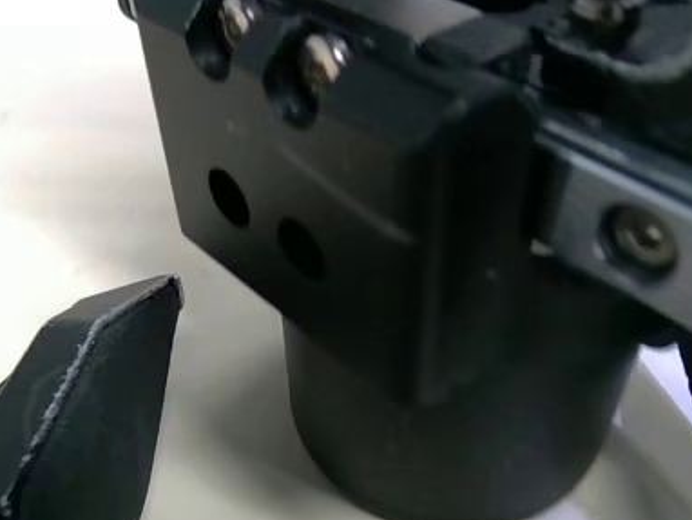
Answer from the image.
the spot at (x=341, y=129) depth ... 5.4cm.
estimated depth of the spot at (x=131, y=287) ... 8.9cm.
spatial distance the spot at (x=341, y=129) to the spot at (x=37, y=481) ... 3.9cm.
